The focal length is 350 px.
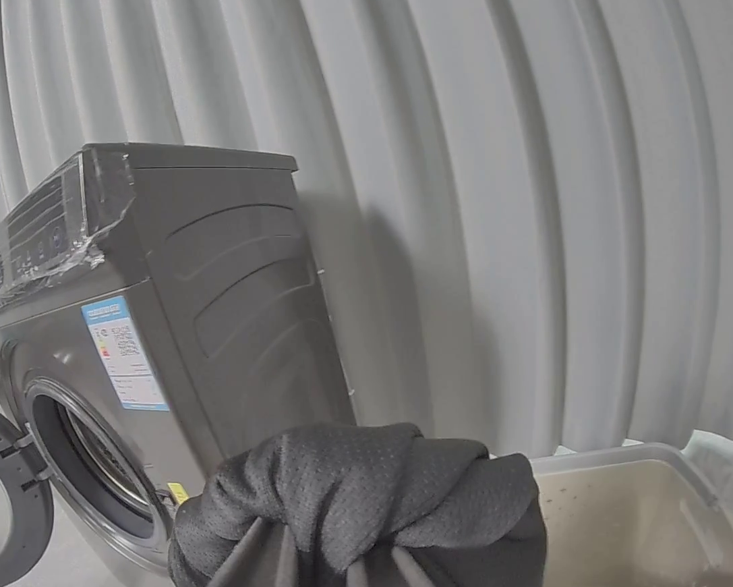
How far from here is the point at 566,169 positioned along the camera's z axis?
0.633 metres

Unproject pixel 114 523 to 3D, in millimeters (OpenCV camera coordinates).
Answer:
(-439, 416, 449)

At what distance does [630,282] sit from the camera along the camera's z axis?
0.635 metres

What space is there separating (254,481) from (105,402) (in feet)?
1.139

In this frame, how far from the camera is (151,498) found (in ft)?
1.129

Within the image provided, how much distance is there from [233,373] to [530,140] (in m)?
0.646

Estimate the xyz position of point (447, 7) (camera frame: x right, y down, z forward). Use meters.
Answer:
(0.176, -0.561, 0.581)

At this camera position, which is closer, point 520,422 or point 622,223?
point 622,223

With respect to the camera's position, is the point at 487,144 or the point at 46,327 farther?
the point at 487,144

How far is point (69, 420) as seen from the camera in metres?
0.490

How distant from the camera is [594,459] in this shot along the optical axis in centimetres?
45.0

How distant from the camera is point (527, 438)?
2.657 ft

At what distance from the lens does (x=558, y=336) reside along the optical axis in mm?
722

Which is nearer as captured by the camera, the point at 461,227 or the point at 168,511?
the point at 168,511

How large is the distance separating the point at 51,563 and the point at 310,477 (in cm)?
133.7

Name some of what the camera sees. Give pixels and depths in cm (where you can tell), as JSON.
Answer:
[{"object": "basket", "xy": [651, 546]}, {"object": "garment", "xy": [367, 495], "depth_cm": 6.6}]

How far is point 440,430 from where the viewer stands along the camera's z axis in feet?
2.742

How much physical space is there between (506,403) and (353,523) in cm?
86.5
